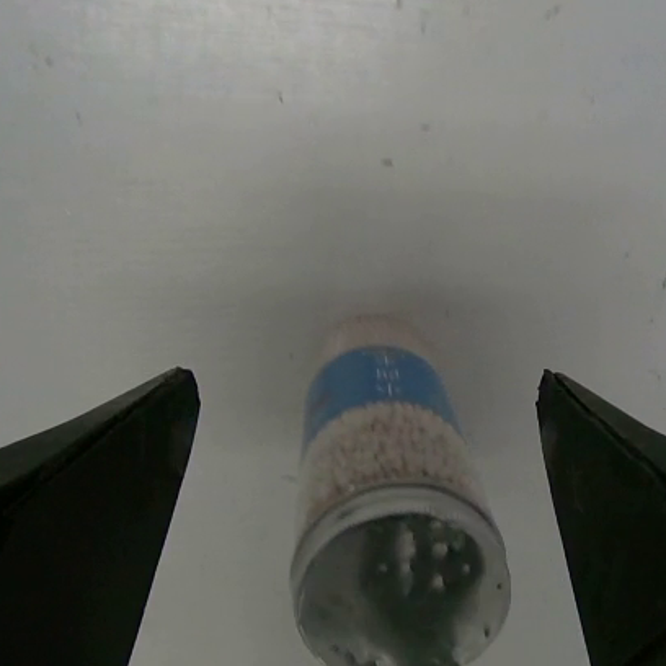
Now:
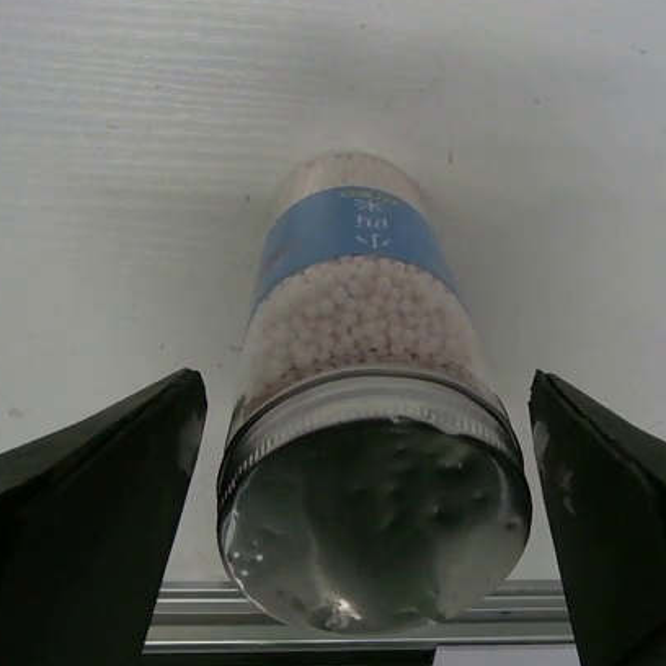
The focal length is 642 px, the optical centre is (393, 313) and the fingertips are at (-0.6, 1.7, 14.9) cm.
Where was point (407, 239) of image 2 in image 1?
[414, 384]
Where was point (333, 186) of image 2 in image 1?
[357, 346]
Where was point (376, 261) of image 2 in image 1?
[391, 405]
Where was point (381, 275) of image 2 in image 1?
[395, 414]
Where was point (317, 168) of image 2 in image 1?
[344, 330]
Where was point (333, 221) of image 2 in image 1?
[359, 375]
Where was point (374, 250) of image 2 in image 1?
[390, 396]
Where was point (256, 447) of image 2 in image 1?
[315, 544]
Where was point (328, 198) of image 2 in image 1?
[354, 357]
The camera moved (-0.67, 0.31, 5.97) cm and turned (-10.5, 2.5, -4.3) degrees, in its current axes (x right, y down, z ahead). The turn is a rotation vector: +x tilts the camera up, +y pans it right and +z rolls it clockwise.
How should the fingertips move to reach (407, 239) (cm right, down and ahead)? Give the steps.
In image 1: (414, 384)
Lens distortion: small
Corrected for the turn = (414, 384) rotated by (10.5, -2.5, 4.3) degrees = (385, 266)
Parallax in y = 266 − 239 = 27 px
Pixels from centre = 266 − 313 = -47 px
Depth = (focal length × move down − pixels from centre × move ahead) / parallax = (642 × 0.31 − (-47) × 5.97) / 27 = (199.02 − (-280.59)) / 27 = 479.61 / 27 = 17.8 cm
Right of the camera = (x − centre x) × depth / focal length = (407 − 393) × 17.8 / 642 = 0.4 cm
Down from the camera = (y − centre y) × depth / focal length = (239 − 313) × 17.8 / 642 = -2.1 cm
Offset = (right, down, depth) − fingertips = (0.4, -2.1, 17.8) − (-0.6, 1.7, 14.9) = (1.0, -3.8, 2.9) cm
Between the fingers? no
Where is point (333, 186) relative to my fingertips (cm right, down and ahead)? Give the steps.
In image 1: (357, 346)
Lens distortion: small
Corrected for the turn = (357, 346) rotated by (10.5, -2.5, 4.3) degrees = (330, 224)
Parallax in y = 224 − 186 = 38 px
Pixels from centre = 224 − 313 = -89 px
Depth = (focal length × move down − pixels from centre × move ahead) / parallax = (642 × 0.31 − (-89) × 5.97) / 38 = (199.02 − (-531.33)) / 38 = 730.35 / 38 = 19.2 cm
Right of the camera = (x − centre x) × depth / focal length = (333 − 393) × 19.2 / 642 = -1.8 cm
Down from the camera = (y − centre y) × depth / focal length = (186 − 313) × 19.2 / 642 = -3.8 cm
Offset = (right, down, depth) − fingertips = (-1.8, -3.8, 19.2) − (-0.6, 1.7, 14.9) = (-1.2, -5.5, 4.3) cm
Between the fingers? no
